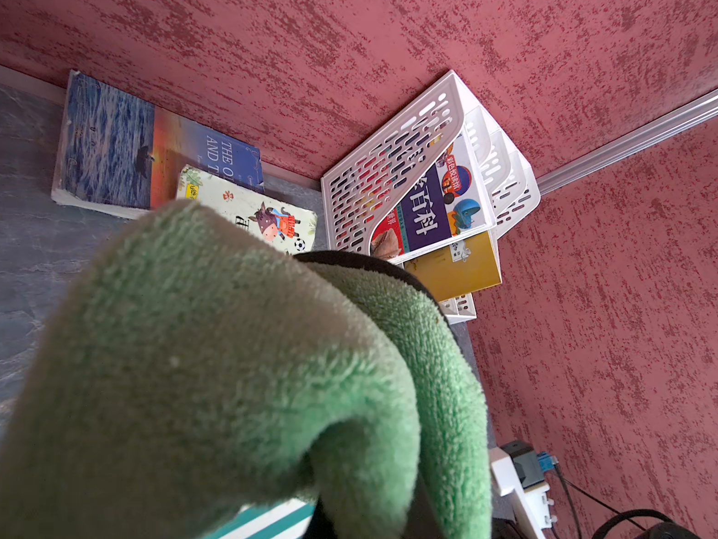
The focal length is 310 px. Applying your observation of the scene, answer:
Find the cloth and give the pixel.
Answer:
(222, 364)

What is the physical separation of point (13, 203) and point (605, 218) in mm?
947

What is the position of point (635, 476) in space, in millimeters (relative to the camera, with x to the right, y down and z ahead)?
(570, 399, 609)

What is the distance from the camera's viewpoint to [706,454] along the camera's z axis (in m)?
0.54

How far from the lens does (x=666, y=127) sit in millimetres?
592

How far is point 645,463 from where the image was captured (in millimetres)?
599

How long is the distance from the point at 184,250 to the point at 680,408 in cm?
87.2

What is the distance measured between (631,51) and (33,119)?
72.5cm

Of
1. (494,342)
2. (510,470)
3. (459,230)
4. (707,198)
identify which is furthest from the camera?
(494,342)

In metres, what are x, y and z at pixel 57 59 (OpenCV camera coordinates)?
(-0.303, -0.198, 0.322)

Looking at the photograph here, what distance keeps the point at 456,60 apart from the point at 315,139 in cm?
22.5

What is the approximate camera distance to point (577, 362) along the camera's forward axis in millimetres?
692

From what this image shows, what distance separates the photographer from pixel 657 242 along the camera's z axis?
0.61 meters

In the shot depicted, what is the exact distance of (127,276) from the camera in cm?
5.8

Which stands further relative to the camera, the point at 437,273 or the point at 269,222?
the point at 437,273

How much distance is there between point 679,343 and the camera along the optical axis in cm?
57.7

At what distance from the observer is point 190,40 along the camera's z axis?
32.2cm

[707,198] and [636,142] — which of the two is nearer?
[707,198]
